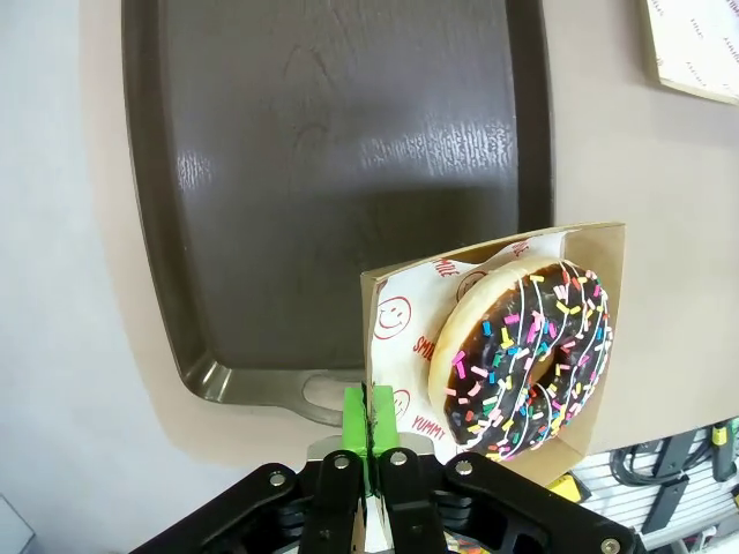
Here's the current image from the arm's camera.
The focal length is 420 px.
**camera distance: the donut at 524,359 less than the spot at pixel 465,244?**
yes

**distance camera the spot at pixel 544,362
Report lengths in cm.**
16.7 centimetres

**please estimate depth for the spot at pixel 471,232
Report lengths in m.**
0.291 metres

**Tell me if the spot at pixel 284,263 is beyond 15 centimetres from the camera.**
yes

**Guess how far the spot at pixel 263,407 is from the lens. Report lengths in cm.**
35.6 centimetres

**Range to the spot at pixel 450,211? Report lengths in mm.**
286 millimetres

